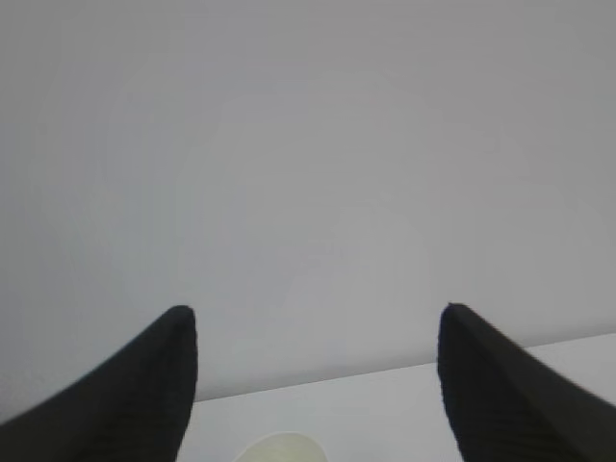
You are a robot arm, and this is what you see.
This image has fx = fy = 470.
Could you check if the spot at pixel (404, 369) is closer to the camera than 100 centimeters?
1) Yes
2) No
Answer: 1)
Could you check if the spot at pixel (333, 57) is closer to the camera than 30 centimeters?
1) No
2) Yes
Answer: 1)
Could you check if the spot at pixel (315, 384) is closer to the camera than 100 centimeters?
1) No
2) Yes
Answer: 2)
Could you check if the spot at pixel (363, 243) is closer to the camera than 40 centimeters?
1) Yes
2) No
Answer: 2)
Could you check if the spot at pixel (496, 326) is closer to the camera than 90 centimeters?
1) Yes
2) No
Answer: 1)
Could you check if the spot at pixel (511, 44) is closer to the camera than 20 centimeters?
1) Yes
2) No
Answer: 2)
